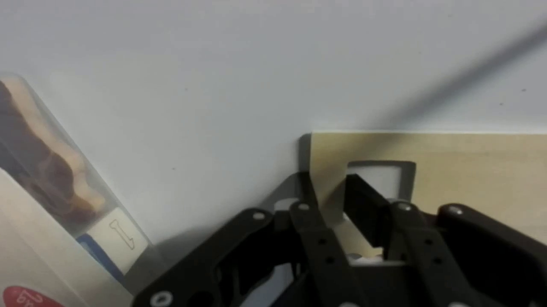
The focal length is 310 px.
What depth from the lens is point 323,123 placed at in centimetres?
15.7

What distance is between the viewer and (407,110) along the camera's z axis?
152 millimetres

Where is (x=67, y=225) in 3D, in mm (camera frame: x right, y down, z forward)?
(-94, 32, 142)

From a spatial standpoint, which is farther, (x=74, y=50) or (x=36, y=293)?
(x=74, y=50)

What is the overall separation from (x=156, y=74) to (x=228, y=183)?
67mm

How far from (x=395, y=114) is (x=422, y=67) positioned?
2.4cm

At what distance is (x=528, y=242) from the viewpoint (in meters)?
0.103

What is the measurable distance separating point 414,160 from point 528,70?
62 millimetres

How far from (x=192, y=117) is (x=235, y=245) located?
0.266 ft

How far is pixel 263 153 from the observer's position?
165mm

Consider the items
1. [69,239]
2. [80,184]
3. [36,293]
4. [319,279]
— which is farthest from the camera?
[80,184]

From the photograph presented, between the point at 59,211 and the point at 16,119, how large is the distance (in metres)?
0.046

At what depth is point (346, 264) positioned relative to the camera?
87 millimetres

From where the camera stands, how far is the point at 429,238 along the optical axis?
0.098 metres

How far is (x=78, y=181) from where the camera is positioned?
0.161 m

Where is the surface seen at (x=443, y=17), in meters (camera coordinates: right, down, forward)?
(0.073, -0.060, 0.136)

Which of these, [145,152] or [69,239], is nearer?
[69,239]

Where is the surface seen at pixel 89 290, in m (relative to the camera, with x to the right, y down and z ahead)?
(-0.081, 0.059, 0.136)

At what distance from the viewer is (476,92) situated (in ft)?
0.480

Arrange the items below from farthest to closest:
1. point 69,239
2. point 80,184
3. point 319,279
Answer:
point 80,184
point 69,239
point 319,279

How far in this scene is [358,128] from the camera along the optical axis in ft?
0.514

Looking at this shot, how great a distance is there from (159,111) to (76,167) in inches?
2.04

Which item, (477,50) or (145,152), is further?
(145,152)
